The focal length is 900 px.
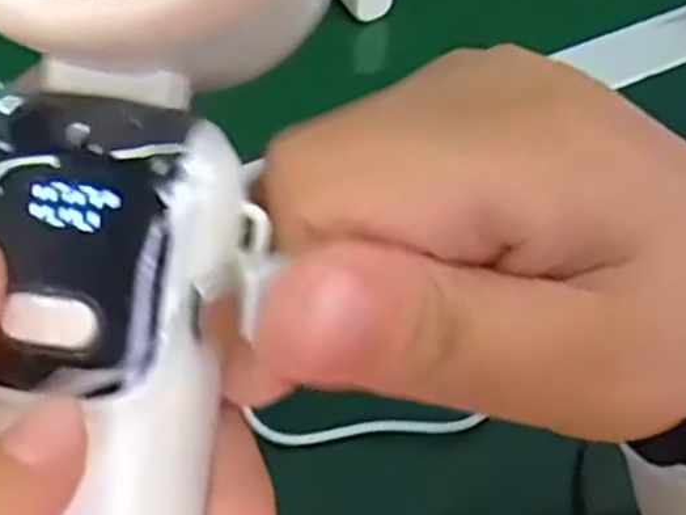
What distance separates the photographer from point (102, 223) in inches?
4.71

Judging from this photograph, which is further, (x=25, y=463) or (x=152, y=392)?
(x=152, y=392)

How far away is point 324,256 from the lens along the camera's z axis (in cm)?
12.0

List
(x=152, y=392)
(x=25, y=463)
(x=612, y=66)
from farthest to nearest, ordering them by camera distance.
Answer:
1. (x=612, y=66)
2. (x=152, y=392)
3. (x=25, y=463)

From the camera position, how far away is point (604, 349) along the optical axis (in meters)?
0.13

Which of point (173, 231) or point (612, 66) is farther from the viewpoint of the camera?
point (612, 66)

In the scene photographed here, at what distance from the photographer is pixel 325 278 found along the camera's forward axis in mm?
119

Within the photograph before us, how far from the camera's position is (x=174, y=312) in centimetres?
12.1

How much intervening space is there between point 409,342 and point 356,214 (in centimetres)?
1.9

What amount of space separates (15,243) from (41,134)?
0.049 feet

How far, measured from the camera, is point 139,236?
0.392 feet

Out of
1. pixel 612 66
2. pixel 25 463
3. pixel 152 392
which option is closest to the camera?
pixel 25 463

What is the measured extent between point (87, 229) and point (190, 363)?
0.02 meters

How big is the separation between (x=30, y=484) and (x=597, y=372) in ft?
0.26

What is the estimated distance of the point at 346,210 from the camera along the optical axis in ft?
0.41

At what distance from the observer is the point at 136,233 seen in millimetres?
119

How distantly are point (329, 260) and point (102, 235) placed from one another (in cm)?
3.0

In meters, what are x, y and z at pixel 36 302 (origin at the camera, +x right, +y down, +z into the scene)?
(-0.041, 0.006, 0.120)

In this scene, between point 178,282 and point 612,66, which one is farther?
point 612,66

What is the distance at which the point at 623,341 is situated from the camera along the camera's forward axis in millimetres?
135

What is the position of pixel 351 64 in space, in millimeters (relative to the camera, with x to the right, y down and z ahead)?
(5, -125, 575)

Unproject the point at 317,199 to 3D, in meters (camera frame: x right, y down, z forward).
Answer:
(-0.004, -0.008, 0.127)
